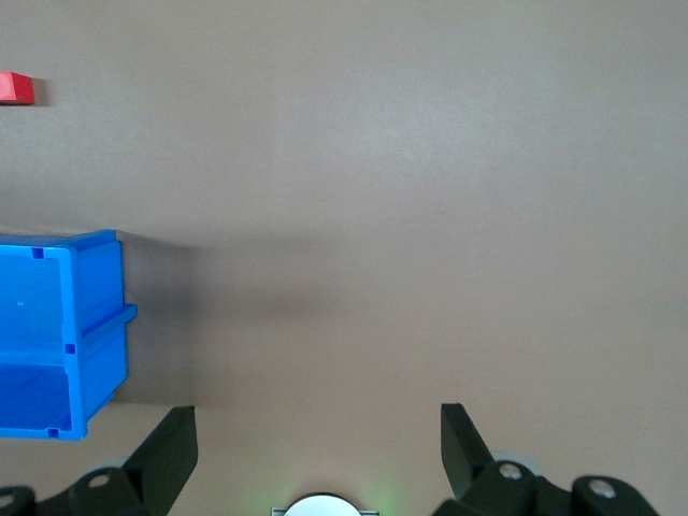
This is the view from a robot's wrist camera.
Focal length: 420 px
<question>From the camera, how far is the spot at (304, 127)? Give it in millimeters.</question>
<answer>~588 millimeters</answer>
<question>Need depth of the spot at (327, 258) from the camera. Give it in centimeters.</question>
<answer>~62.6 centimeters</answer>
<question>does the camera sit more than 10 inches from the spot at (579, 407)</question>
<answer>Yes</answer>
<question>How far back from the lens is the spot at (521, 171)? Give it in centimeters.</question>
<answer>~60.0 centimeters</answer>
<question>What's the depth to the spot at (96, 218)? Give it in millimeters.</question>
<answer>~613 millimeters</answer>
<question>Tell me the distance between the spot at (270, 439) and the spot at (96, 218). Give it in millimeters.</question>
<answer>~441 millimeters</answer>
